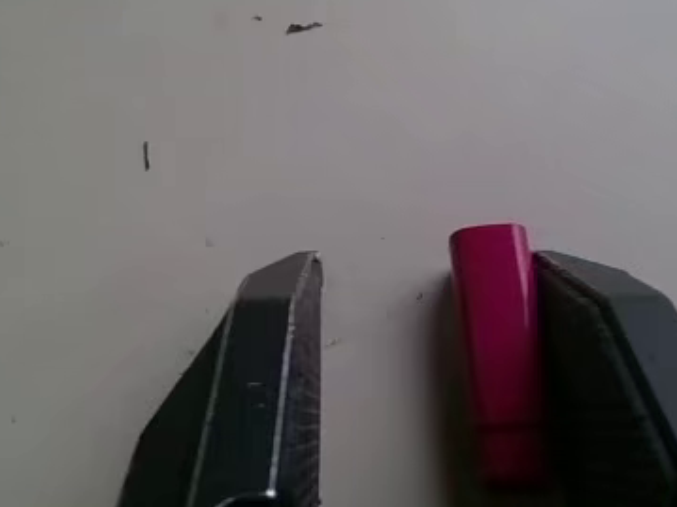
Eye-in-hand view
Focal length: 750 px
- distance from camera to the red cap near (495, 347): 9 cm.
